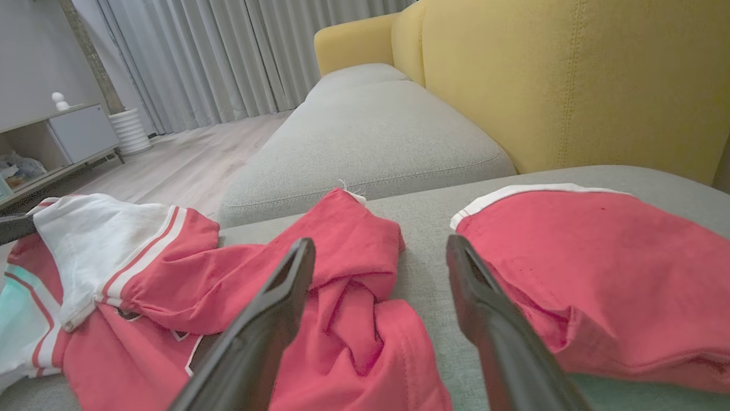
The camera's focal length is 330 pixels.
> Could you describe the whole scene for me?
Red clothing with white trim lies on the grey seat of a sofa that has a yellow back, with a gripper's dark fingers reaching in from the bottom. Behind it, the room has a pale wood-look floor and long grey curtains. A low cabinet and a white ribbed pot stand off to the left.
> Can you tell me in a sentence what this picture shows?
A gripper's two dark fingers are poised over red and white clothes lying on a grey and yellow sofa.
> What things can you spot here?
Red and white clothes, a grey and yellow sofa, grey curtains, a low cabinet, a white ribbed pot and two gripper fingers.
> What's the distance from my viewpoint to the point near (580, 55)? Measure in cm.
43.6
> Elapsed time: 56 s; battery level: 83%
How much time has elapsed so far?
56 seconds
